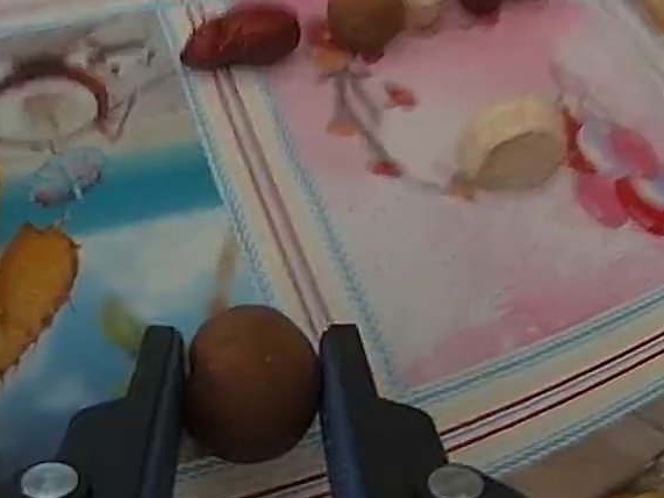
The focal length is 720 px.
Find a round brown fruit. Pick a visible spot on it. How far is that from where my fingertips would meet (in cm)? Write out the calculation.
Where the fingertips would meet: pixel (244, 357), depth ≈ 13.1 cm
Round brown fruit: pixel (250, 385), depth ≈ 11.2 cm
Ahead = object depth − fingertip depth = 11.2 − 13.1 = -1.9 cm
Right of the fingertips ≈ 0.1 cm
Down from the fingertips ≈ 0.0 cm
Straight-line distance = √(ahead² + right² + down²) = √((-1.9)² + 0.1² + 0.0²) = 1.9 cm
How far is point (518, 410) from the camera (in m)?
0.138
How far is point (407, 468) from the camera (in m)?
0.084
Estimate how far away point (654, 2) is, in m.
0.236
